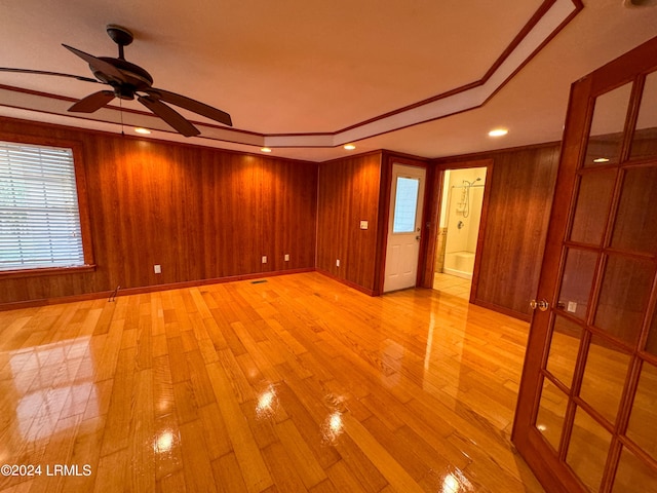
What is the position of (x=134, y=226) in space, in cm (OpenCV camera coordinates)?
(-273, -28, 370)

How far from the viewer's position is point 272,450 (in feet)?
4.91

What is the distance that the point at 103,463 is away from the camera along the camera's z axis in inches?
54.5

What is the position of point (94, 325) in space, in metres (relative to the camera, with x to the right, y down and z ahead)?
(-2.56, 0.86, 2.87)

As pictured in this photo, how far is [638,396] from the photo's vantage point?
39.6 inches

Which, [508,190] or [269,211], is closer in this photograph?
[508,190]

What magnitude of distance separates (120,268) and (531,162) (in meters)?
5.58

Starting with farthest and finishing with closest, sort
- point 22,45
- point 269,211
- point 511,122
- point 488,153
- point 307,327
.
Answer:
point 269,211, point 488,153, point 307,327, point 511,122, point 22,45

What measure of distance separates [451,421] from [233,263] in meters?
3.83

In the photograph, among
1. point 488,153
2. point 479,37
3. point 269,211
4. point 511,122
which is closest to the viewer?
point 479,37

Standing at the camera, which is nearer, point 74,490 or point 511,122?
point 74,490

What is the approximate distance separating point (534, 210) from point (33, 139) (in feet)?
19.6

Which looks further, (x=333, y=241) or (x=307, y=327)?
(x=333, y=241)

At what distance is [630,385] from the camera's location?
39.0 inches

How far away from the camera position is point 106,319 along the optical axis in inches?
118

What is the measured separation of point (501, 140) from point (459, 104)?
130cm

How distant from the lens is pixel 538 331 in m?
1.43

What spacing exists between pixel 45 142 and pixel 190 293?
245 centimetres

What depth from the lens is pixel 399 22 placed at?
4.48ft

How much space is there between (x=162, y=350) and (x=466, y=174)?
252 inches

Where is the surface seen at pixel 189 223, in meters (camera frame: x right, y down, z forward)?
(-2.16, -0.36, 4.07)

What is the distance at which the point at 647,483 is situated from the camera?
1.05m

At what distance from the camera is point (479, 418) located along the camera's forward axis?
5.83 feet
